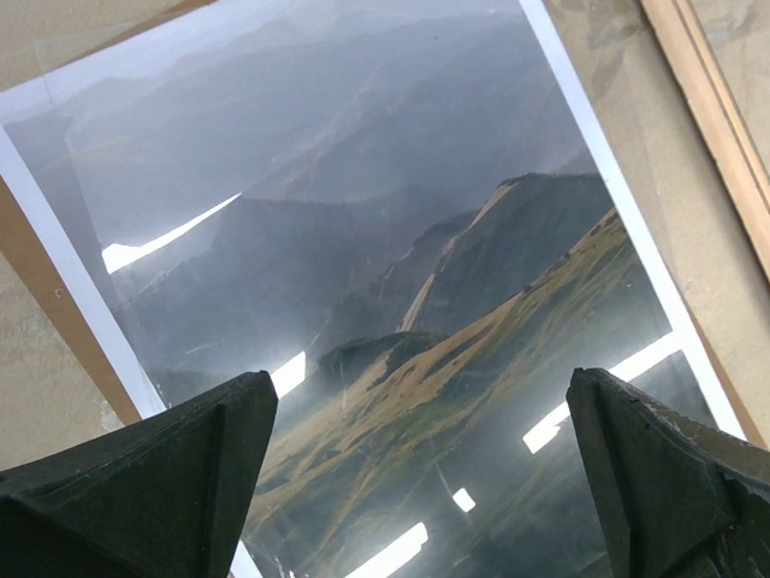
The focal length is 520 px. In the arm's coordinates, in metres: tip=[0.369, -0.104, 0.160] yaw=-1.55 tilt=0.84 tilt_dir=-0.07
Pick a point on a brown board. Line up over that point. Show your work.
Brown board: pixel (24, 247)
Where the gripper would land: (409, 340)
Error right in the image: about -0.197 m
Error up in the image: about 0.049 m
Image right, in the arm's axes = (cos(yaw), sin(yaw)) = (cos(-1.55), sin(-1.55)) = (0.021, -1.000)
Image up, in the arm's axes = (-sin(yaw), cos(yaw)) = (1.000, 0.021)
Move = error right * image right + error up * image up = -0.197 * (0.021, -1.000) + 0.049 * (1.000, 0.021) = (0.045, 0.198) m
Goal = tip + move = (0.369, -0.104) + (0.045, 0.198) = (0.414, 0.094) m
Distance to move = sqrt(0.045^2 + 0.198^2) = 0.203 m
Lined up before moving (within 0.02 m)? 0.203 >= 0.02, so no
